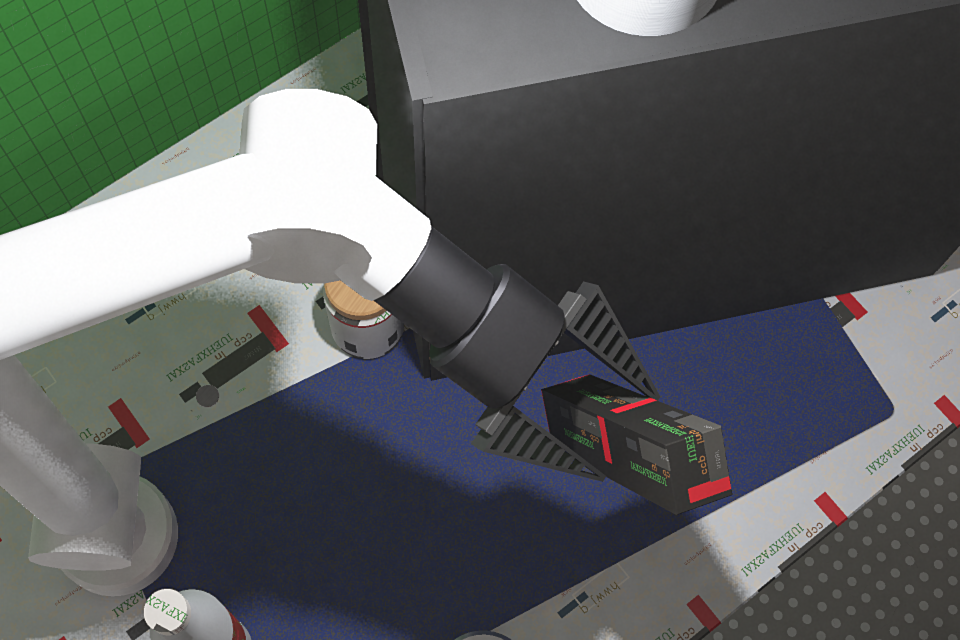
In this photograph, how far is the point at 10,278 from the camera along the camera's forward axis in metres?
0.669

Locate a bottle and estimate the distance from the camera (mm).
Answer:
(190, 617), 938 mm

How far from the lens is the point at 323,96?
745 mm

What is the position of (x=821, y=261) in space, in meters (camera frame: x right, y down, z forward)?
(0.304, -0.052, 1.171)

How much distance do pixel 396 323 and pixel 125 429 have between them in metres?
0.269

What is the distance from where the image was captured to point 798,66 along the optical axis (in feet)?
2.692

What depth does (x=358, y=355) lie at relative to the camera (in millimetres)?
1224

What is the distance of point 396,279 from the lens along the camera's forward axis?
764mm

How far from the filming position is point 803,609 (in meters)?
1.877

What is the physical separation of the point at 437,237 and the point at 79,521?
1.289 ft

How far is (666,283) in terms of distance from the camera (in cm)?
113.2

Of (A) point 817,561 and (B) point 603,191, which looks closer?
(B) point 603,191

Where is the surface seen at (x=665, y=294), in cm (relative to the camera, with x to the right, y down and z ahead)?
(16.3, -2.2, 115.8)

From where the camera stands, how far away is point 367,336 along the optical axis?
46.28 inches

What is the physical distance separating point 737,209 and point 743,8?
0.251 meters

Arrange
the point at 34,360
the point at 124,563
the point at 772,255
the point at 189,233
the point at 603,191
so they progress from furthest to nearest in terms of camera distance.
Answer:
the point at 34,360
the point at 772,255
the point at 124,563
the point at 603,191
the point at 189,233

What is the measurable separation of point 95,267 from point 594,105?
0.314 metres

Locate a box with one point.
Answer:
[640, 442]

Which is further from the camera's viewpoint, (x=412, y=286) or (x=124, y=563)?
(x=124, y=563)
